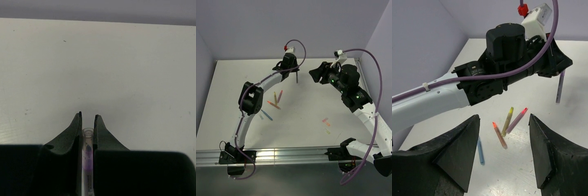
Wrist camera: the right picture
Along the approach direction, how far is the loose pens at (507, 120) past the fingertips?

0.219 metres

